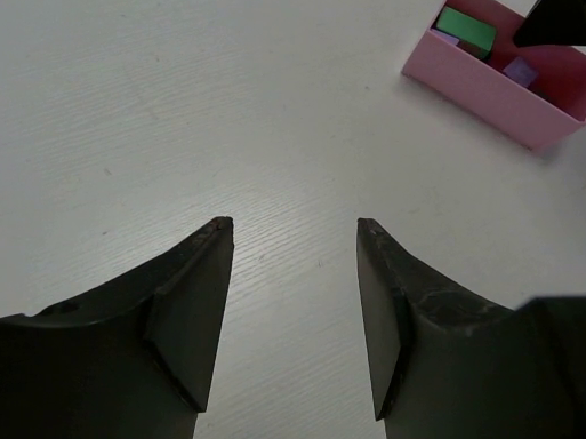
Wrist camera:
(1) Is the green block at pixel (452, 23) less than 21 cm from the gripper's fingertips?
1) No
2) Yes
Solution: 1
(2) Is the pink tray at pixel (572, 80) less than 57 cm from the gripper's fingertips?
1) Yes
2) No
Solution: 1
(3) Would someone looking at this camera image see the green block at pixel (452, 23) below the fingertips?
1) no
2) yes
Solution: 1
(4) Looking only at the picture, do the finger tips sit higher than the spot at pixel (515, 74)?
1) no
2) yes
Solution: 1
